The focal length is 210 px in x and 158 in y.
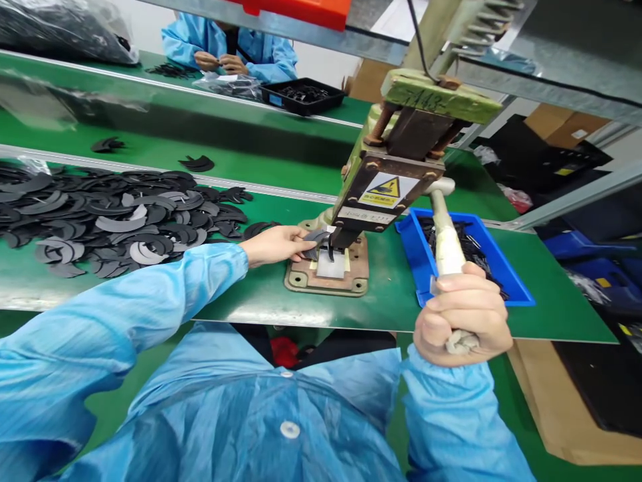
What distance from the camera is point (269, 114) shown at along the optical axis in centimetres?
85.0

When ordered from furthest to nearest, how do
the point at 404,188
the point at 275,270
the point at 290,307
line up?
1. the point at 275,270
2. the point at 290,307
3. the point at 404,188

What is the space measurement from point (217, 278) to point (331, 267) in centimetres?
19.3

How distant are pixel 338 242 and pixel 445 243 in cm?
16.6

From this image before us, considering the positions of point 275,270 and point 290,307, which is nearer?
point 290,307

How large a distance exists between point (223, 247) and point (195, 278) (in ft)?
0.21

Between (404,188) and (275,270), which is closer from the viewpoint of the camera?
(404,188)

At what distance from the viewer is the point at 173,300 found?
0.25 meters

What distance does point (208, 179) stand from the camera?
574mm

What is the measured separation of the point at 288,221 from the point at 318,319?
0.993 feet

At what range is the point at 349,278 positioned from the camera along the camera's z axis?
0.42 metres

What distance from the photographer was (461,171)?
103.9 centimetres

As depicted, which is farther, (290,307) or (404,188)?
(290,307)

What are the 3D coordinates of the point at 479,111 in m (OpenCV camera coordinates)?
(0.115, -0.125, 0.151)

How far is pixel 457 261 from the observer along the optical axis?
226 mm

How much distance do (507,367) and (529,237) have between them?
1447 mm

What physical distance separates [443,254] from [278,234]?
239 millimetres

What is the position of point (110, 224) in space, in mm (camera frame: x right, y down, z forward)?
(-401, -43, 416)

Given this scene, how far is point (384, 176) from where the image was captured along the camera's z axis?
0.681ft

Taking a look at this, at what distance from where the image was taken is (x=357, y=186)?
0.22 m

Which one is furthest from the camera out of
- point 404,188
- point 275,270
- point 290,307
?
point 275,270

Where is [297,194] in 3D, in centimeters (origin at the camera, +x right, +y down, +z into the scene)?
(-6.4, -16.9, 58.2)

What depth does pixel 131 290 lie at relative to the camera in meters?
0.24
